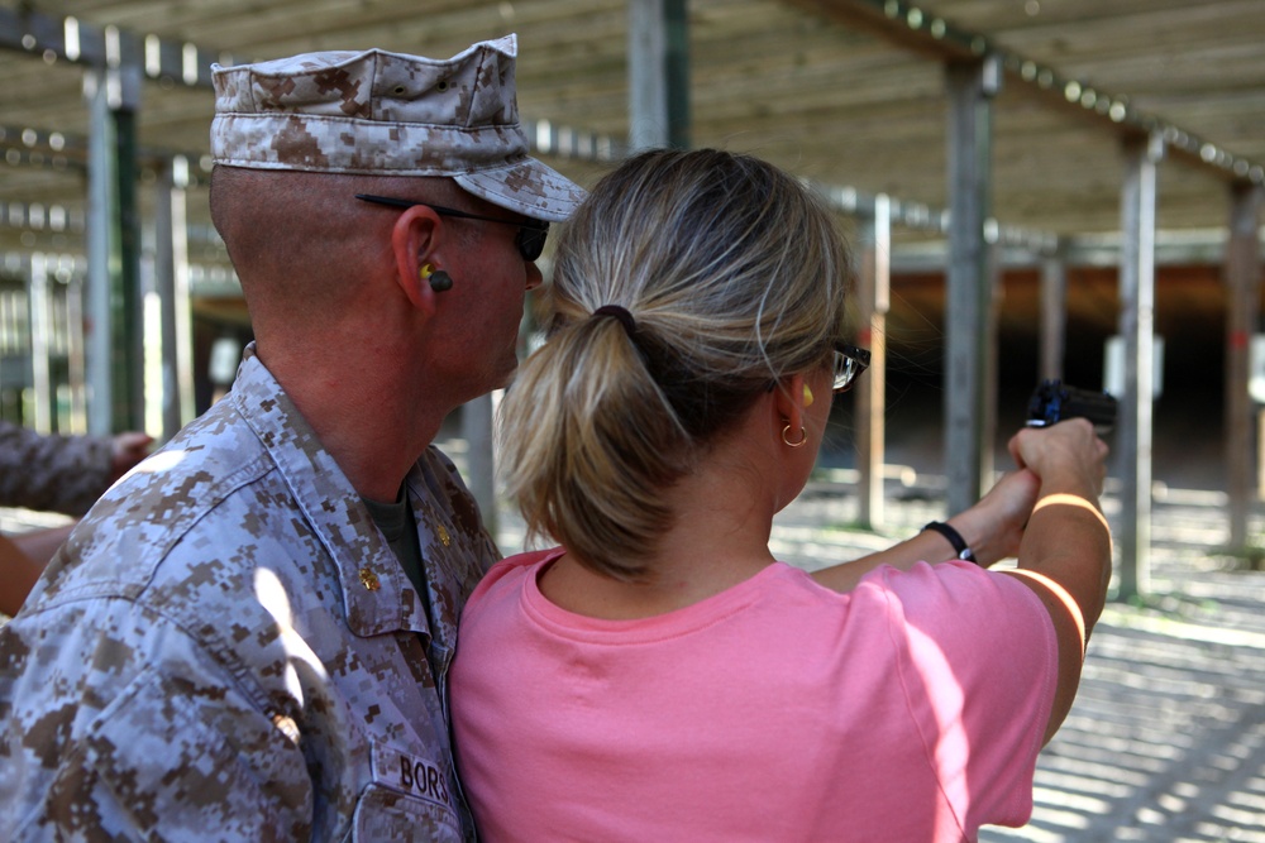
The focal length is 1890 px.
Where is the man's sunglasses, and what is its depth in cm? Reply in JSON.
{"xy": [525, 226], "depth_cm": 142.0}
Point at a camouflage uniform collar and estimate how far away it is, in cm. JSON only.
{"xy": [329, 507], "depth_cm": 132.4}
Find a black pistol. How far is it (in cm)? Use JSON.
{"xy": [1070, 406], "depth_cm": 174.6}
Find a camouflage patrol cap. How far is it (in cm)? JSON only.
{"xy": [391, 121], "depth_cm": 132.8}
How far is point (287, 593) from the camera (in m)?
1.263
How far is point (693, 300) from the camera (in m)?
1.279
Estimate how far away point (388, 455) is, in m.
1.402
